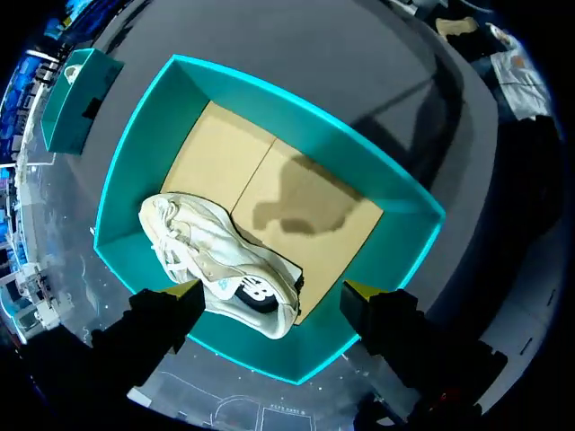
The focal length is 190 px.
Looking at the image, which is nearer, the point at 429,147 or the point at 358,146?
the point at 358,146

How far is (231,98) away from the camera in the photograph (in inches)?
8.43

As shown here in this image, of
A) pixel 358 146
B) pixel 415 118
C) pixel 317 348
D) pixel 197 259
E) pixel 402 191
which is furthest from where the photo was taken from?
pixel 415 118

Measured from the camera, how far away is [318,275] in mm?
309

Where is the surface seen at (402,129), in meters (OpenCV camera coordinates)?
(0.221, -0.156, 0.270)

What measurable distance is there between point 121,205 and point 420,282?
1.868ft

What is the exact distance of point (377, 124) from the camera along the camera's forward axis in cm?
27.2

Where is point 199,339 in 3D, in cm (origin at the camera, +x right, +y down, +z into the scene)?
(-10.5, 16.0, 18.8)

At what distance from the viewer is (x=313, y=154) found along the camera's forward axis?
0.262 m

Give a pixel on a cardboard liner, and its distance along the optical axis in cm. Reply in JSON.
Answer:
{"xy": [296, 202], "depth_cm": 29.4}

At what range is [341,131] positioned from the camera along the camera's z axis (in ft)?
0.488

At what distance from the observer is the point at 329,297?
296mm

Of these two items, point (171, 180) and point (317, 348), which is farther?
point (171, 180)

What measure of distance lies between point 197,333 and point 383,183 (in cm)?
29.7

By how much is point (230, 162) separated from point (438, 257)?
455 mm

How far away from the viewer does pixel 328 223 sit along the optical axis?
296 millimetres

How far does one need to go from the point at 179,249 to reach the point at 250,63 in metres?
0.336

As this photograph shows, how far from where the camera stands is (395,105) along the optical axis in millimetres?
264
